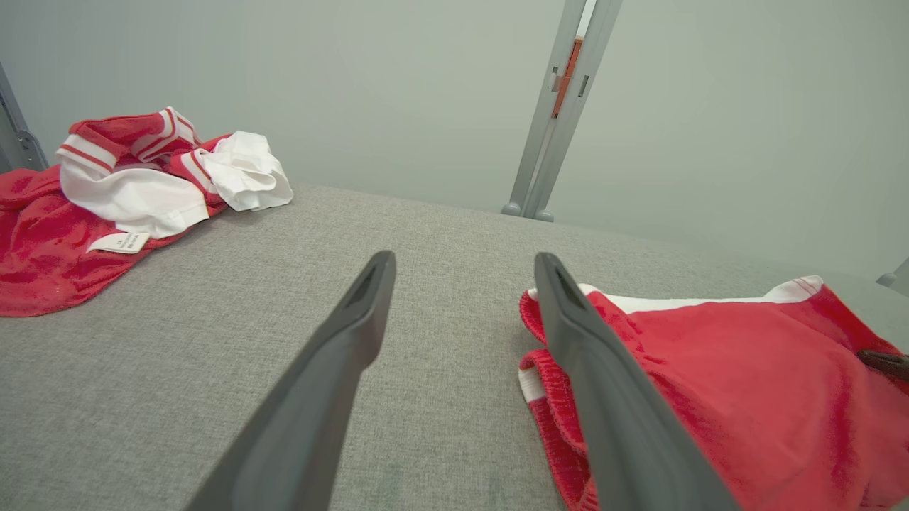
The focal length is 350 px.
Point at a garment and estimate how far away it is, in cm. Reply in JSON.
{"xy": [140, 178], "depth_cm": 26.7}
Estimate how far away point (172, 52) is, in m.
0.572
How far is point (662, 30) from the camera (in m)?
0.536
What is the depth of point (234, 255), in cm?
26.5
